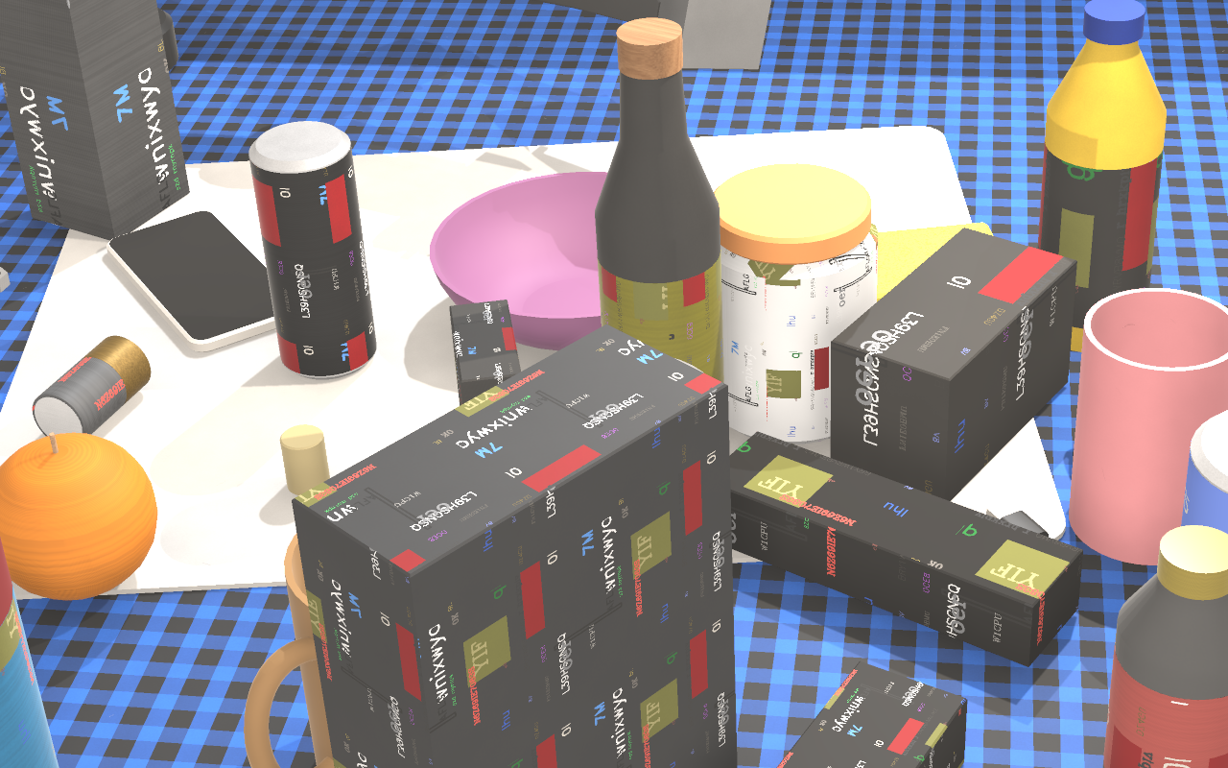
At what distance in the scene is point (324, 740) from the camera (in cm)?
90.9

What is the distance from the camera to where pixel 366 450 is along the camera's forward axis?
114.8 centimetres

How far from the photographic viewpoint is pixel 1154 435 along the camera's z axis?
1003 mm

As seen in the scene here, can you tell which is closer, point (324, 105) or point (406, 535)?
point (406, 535)

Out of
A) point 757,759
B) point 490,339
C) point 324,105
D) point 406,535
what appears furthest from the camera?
point 324,105

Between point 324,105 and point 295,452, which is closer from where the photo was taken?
point 295,452

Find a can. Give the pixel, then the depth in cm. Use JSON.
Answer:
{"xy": [314, 249], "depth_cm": 115.7}

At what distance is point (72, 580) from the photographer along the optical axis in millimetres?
1022

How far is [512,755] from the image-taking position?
809 mm

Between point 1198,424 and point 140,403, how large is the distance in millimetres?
555

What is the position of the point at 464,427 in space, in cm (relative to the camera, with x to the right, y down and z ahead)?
(-5.4, 1.6, 80.2)

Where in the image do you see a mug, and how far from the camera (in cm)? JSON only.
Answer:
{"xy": [1143, 415], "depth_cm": 99.9}

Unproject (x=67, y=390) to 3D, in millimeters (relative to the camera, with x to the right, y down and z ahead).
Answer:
(-284, 3, 1151)

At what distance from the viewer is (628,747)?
0.86 meters

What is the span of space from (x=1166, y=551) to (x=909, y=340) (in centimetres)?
24.9

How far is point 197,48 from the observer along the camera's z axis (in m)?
1.58

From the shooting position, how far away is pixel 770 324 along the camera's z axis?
108.9 centimetres

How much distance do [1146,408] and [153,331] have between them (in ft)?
1.86

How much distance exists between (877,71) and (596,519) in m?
0.77
